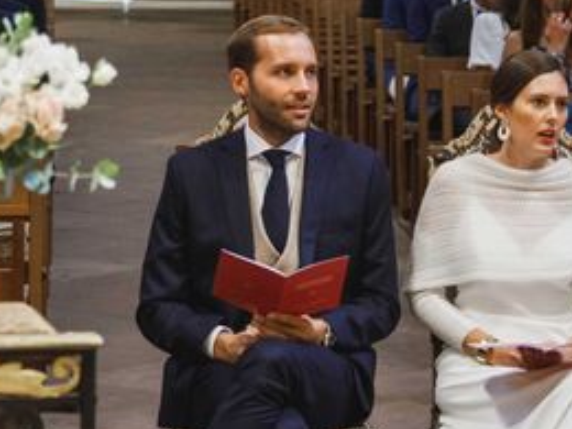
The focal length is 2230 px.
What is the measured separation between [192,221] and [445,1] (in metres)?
6.62

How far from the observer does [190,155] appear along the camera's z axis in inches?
188

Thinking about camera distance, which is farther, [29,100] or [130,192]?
[130,192]

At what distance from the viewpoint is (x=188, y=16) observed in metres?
22.1

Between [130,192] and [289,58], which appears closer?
[289,58]

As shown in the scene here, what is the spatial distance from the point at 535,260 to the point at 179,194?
805 mm

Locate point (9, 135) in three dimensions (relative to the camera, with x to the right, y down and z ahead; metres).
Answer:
(-0.41, -0.12, 3.31)

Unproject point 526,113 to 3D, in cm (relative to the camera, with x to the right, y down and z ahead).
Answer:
(53, -22, 489)

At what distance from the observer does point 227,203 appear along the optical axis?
15.6ft

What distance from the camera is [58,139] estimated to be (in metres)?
3.42

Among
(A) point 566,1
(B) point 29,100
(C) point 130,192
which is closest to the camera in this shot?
(B) point 29,100

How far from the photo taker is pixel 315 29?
12945 millimetres

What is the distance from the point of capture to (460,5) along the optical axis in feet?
32.3

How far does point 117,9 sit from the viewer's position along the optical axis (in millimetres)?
22420

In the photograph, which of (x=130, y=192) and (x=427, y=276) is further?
(x=130, y=192)

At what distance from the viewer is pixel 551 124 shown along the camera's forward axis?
4.90 metres

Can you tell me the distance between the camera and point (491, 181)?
4951 mm

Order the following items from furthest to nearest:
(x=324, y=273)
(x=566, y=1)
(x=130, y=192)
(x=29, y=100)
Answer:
(x=130, y=192) > (x=566, y=1) > (x=324, y=273) > (x=29, y=100)

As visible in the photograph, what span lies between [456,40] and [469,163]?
4.89 metres

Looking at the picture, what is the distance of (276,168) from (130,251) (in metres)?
4.88

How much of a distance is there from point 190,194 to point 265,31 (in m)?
0.38

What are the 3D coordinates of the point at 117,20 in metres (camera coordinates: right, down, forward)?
(-1.61, -1.85, 21.28)

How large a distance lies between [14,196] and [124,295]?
9.41 ft
